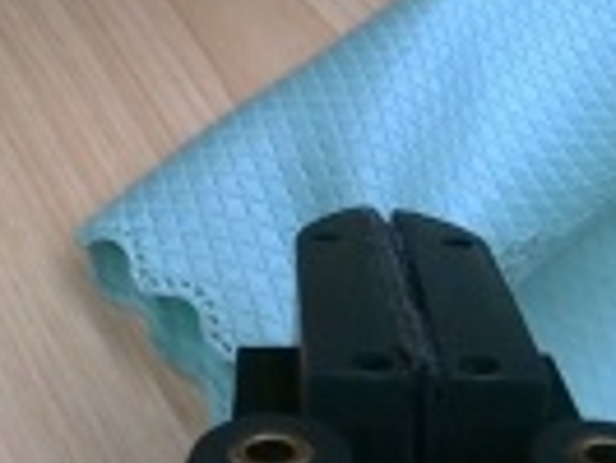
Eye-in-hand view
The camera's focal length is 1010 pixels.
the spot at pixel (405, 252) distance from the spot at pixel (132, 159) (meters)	0.062
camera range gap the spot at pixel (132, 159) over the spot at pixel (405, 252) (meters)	0.048
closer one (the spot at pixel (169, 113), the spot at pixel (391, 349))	spot at pixel (391, 349)
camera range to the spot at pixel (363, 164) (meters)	0.130
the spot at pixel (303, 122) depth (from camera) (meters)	0.133
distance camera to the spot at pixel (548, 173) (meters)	0.133
